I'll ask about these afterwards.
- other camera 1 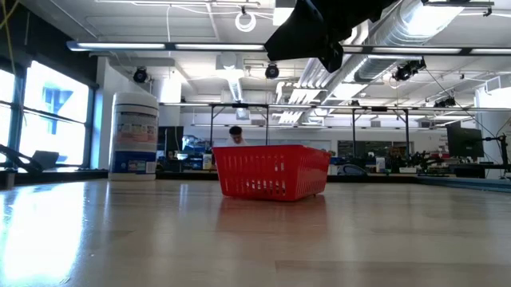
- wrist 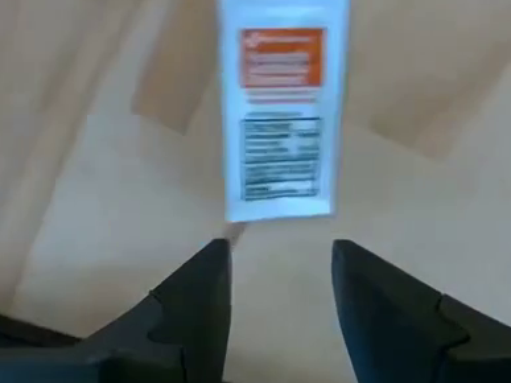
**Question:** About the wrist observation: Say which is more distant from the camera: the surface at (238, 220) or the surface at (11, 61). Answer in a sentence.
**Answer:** The surface at (238, 220), it's more distant.

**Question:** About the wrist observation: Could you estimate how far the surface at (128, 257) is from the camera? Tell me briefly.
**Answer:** 0.131 metres or so.

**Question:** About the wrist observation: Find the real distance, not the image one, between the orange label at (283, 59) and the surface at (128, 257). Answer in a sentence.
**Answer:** It comes to 0.074 metres.

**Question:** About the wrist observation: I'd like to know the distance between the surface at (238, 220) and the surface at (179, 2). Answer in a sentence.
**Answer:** The distance is about 0.061 metres.

